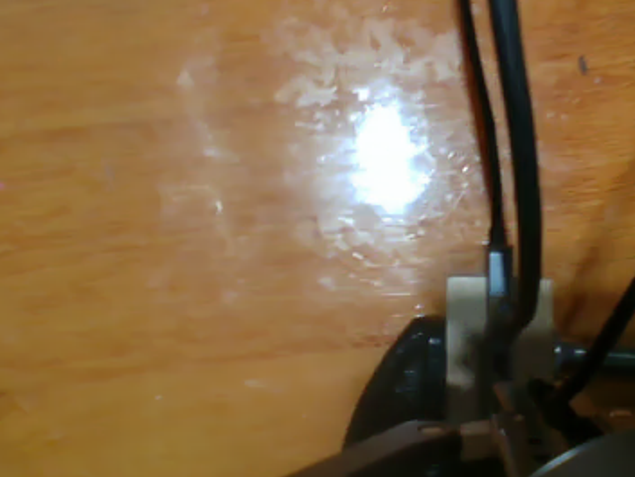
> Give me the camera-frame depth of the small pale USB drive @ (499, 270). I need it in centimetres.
28.8
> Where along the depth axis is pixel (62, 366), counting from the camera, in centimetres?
33.7
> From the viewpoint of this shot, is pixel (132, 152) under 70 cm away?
Yes
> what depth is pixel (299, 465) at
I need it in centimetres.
32.6
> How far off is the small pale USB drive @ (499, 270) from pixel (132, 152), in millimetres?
153
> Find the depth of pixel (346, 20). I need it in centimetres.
32.5
